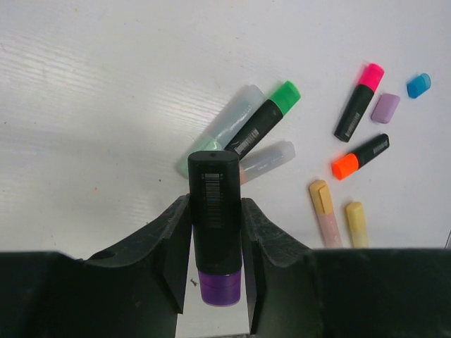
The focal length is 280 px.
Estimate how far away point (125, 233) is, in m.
0.27
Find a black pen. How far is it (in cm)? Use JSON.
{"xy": [212, 177], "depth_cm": 13.2}
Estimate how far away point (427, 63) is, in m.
0.41
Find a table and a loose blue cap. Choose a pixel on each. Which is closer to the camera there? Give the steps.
Table: pixel (106, 84), depth ≈ 23.5 cm
Loose blue cap: pixel (419, 84), depth ≈ 39.8 cm
Compare the depths: 23.5 < 39.8
Closer to the camera: table
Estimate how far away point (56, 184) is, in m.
0.23
